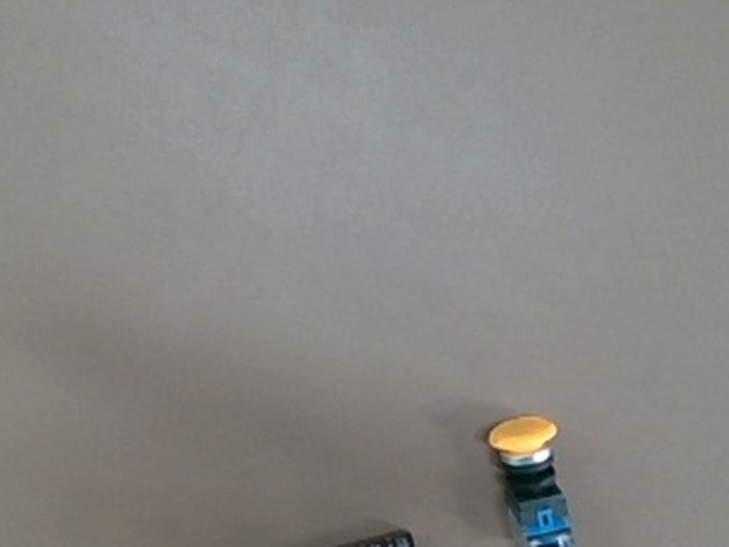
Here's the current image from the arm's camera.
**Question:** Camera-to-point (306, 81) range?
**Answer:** 54.5 cm.

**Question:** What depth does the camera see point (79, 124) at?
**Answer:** 53.7 cm.

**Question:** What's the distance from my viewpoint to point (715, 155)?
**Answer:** 56.5 cm.

